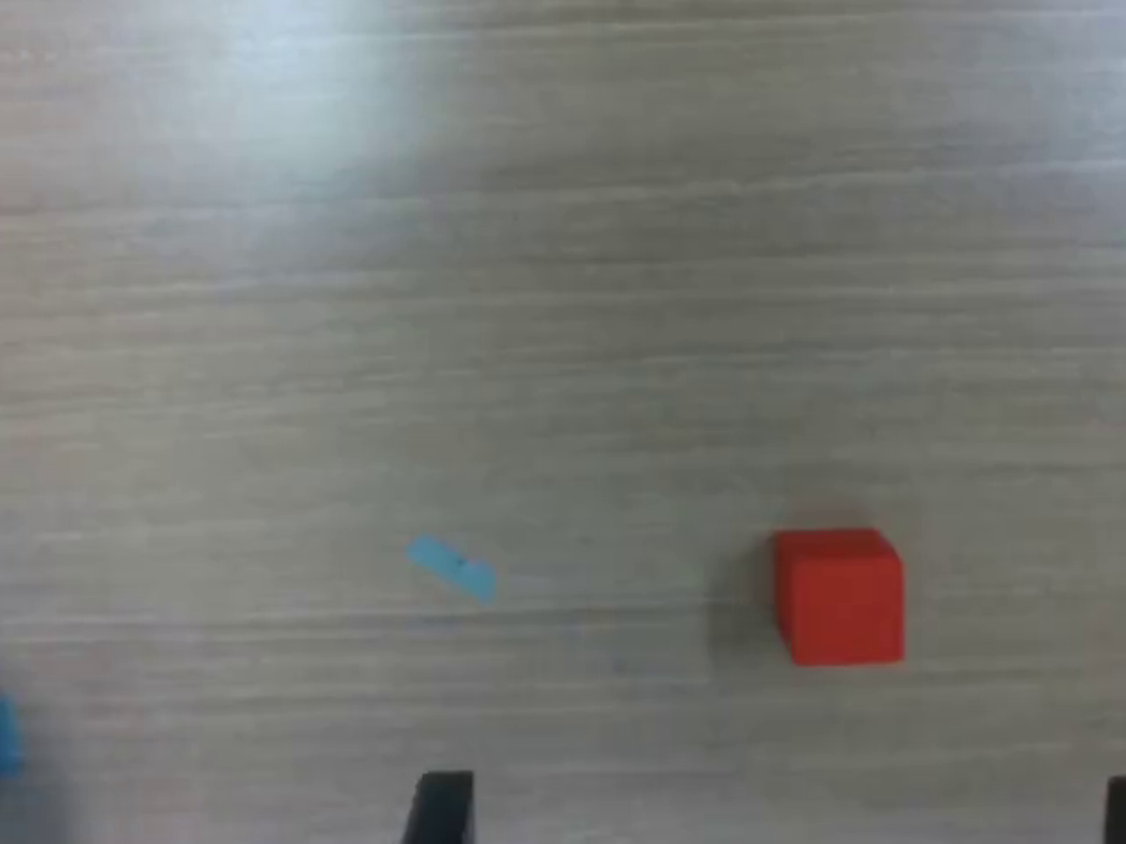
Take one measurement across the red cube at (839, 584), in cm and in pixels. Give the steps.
Real span ≈ 3.3 cm
Endpoints: (839, 530), (839, 663)
Span in the image = 663 − 530 = 133 px
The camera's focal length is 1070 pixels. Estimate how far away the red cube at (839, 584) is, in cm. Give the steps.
Distance = focal length × real span / span in the image = 1070 × 3.3 / 133 = 26.5 cm
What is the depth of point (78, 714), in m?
0.281
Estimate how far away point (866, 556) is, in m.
0.249
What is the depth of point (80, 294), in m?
0.262
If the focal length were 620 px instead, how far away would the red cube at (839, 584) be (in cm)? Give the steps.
Distance = focal length × real span / span in the image = 620 × 3.3 / 133 = 15.4 cm
